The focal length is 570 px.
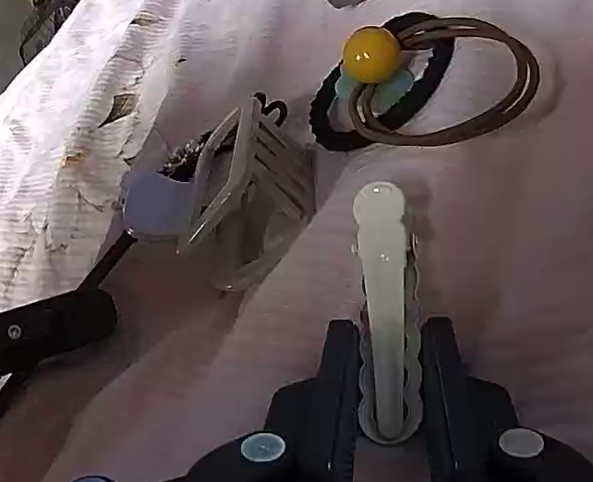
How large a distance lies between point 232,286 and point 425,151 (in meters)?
0.076

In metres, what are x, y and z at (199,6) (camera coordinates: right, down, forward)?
(-0.068, -0.153, 0.349)

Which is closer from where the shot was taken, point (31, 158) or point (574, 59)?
point (574, 59)

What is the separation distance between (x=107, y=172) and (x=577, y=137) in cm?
25.8

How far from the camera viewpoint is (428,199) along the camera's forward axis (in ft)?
0.467

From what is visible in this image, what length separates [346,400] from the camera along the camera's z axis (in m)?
0.105

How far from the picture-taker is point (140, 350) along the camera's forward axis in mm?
203

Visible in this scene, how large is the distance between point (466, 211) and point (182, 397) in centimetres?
10.5

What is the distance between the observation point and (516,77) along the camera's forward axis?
0.454 feet

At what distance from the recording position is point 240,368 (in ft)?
0.529

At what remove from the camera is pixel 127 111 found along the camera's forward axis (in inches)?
13.17

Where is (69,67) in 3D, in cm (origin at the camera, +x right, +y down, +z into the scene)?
(-22.4, -16.0, 50.0)

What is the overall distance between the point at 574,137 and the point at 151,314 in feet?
0.526

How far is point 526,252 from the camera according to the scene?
0.382ft

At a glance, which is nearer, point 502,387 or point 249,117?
point 502,387

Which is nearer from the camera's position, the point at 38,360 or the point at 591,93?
the point at 591,93

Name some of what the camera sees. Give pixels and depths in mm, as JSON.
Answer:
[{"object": "pale cream scalloped hair clip", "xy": [388, 271], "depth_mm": 128}, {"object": "yellow bead", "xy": [372, 55], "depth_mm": 169}]

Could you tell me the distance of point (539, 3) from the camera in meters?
0.147
